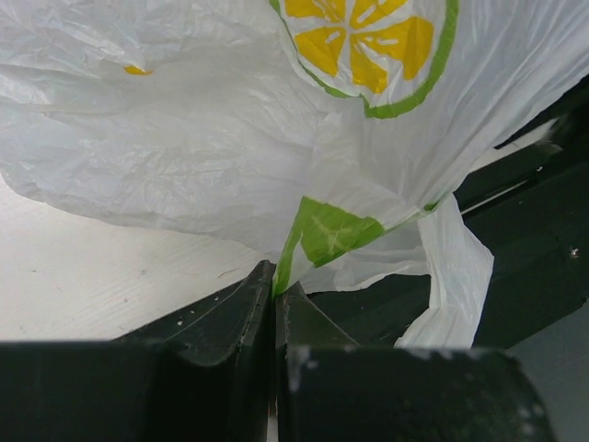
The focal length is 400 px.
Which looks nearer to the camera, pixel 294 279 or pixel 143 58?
pixel 294 279

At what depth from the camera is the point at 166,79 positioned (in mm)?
271

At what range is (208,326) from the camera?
0.09m

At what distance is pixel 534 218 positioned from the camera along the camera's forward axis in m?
0.36

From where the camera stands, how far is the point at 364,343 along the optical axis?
0.34 meters

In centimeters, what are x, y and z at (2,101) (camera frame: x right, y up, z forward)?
(-19.0, 7.7, 25.4)

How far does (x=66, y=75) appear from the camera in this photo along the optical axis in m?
0.25

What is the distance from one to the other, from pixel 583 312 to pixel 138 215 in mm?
414

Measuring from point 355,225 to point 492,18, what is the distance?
8.8 cm

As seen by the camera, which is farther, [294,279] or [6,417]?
[294,279]

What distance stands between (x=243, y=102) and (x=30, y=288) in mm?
200

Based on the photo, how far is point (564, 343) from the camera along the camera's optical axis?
15.14 inches

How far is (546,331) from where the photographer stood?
1.239 feet

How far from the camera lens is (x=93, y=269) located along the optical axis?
0.28 meters

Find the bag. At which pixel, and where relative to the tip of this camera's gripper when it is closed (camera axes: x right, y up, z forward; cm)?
[178, 166], offset (-7.5, 5.7, 13.1)

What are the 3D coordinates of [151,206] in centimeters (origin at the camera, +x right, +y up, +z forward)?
(-10.2, 1.0, 28.2)

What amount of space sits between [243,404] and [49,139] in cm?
26.9

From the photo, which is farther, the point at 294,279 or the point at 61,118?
the point at 61,118
